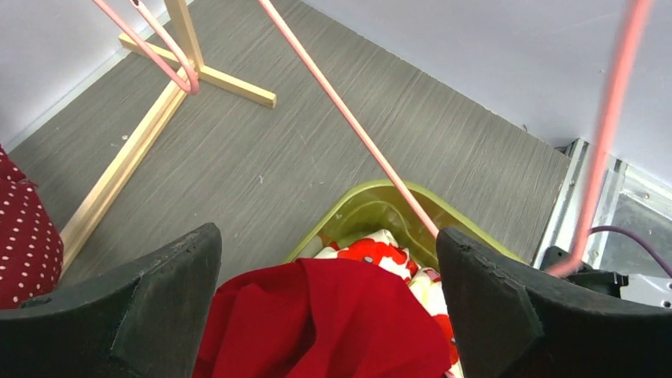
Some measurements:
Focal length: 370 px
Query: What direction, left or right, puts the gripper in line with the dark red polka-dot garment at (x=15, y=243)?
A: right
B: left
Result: B: left
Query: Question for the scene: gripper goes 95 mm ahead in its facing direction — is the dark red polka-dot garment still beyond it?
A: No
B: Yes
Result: A: No
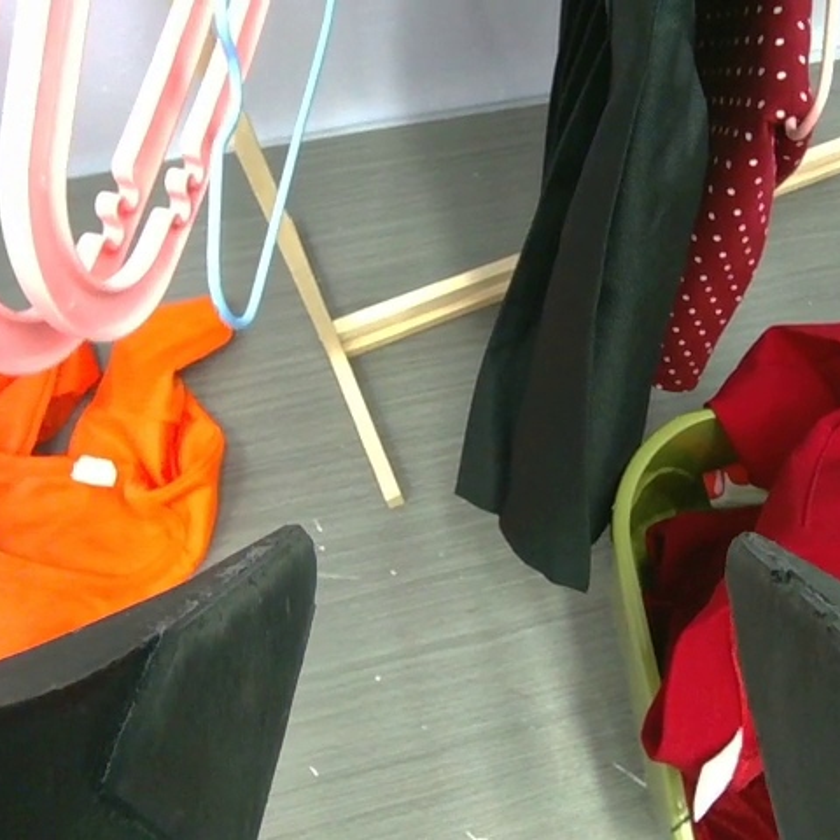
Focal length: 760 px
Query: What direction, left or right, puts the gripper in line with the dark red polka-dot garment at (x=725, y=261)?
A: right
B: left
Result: A: right
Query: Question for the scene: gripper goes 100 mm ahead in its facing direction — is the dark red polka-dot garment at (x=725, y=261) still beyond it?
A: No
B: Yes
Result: B: Yes
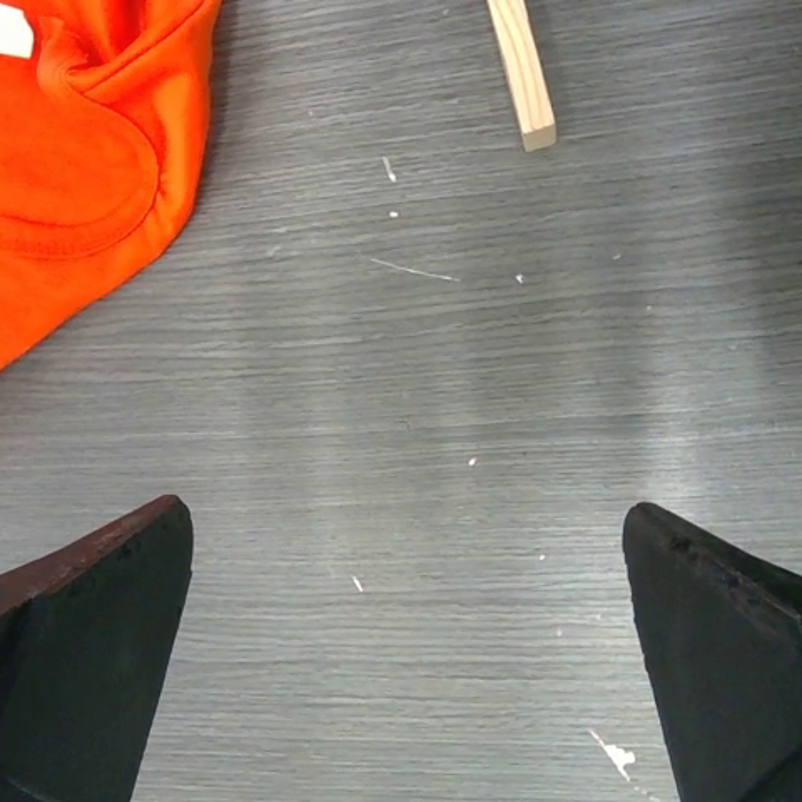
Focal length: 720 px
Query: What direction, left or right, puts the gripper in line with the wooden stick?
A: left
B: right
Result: B: right
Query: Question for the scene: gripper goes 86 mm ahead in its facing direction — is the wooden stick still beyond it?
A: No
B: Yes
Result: B: Yes
